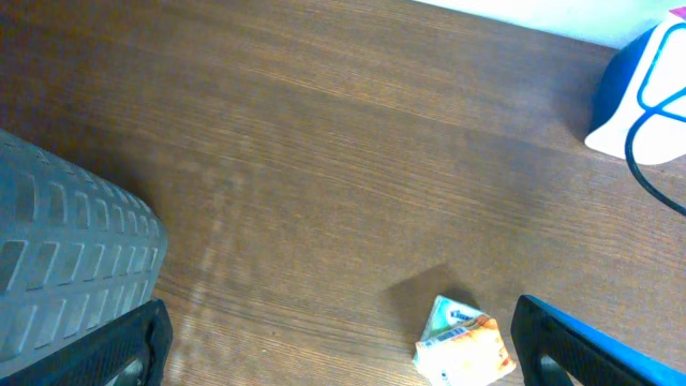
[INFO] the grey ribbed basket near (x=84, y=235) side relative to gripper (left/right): left
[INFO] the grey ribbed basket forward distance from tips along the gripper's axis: 118 mm
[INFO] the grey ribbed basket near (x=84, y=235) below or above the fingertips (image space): above
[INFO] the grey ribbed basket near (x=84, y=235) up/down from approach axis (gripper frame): down by 50 mm
